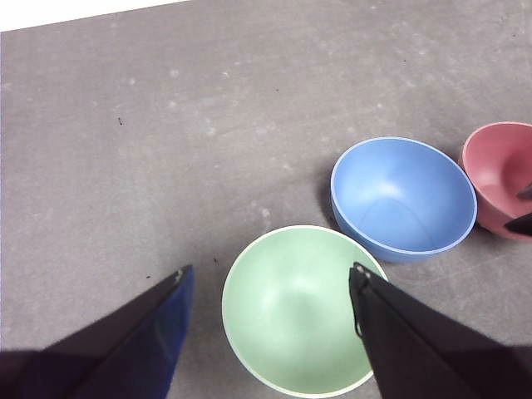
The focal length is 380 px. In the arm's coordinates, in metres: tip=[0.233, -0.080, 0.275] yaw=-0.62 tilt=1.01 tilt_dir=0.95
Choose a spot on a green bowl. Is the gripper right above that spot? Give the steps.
Green bowl: pixel (298, 310)
Going straight down, the gripper lands at: (270, 389)
Error right in the picture: about 0.028 m
Error up in the picture: about 0.084 m
Picture right, in the arm's axes = (cos(yaw), sin(yaw)) = (cos(-0.62), sin(-0.62)) = (0.814, -0.581)
Picture up, in the arm's axes = (-sin(yaw), cos(yaw)) = (0.581, 0.814)
Move = error right * picture right + error up * picture up = 0.028 * (0.814, -0.581) + 0.084 * (0.581, 0.814) = (0.072, 0.052) m
New position = tip + move = (0.233, -0.080) + (0.072, 0.052) = (0.305, -0.028) m
Length of the move = sqrt(0.072^2 + 0.052^2) = 0.089 m
Lined up (within 0.02 m)? 0.089 >= 0.02, so no
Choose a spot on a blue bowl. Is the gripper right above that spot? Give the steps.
Blue bowl: pixel (405, 199)
Going straight down, the gripper lands at: (270, 389)
Error right in the picture: about 0.163 m
Error up in the picture: about 0.219 m
Picture right, in the arm's axes = (cos(yaw), sin(yaw)) = (cos(-0.62), sin(-0.62)) = (0.814, -0.581)
Picture up, in the arm's axes = (-sin(yaw), cos(yaw)) = (0.581, 0.814)
Move = error right * picture right + error up * picture up = 0.163 * (0.814, -0.581) + 0.219 * (0.581, 0.814) = (0.260, 0.084) m
New position = tip + move = (0.233, -0.080) + (0.260, 0.084) = (0.493, 0.004) m
Length of the move = sqrt(0.260^2 + 0.084^2) = 0.273 m
Lined up (within 0.02 m)? 0.273 >= 0.02, so no
